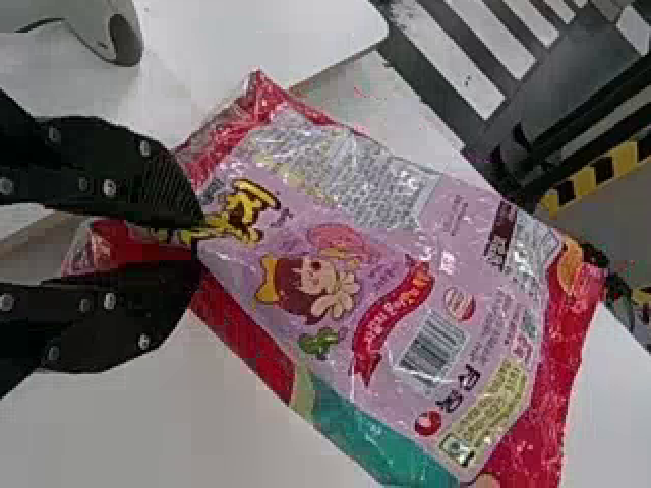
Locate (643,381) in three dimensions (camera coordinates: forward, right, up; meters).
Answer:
(0.491, 0.363, -0.157)

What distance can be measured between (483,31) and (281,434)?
3045 millimetres

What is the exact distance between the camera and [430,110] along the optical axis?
1.980m

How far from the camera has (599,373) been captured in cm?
45.2

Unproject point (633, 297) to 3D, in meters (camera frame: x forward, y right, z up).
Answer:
(2.067, 1.478, -0.259)

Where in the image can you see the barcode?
(430, 348)

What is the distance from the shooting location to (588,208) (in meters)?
2.014

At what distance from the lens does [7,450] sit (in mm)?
264

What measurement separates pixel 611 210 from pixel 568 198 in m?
0.185

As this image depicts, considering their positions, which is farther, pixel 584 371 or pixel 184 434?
pixel 584 371

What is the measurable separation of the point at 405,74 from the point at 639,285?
1.490m

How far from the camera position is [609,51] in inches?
171.16

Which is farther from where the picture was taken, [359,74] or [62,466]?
[359,74]

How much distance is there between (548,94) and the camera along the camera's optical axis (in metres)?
2.864

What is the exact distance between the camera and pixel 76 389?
0.961 ft

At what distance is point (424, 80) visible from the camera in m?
2.083

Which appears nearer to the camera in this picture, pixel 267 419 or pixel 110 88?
pixel 110 88

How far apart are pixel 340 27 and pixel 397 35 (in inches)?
75.42
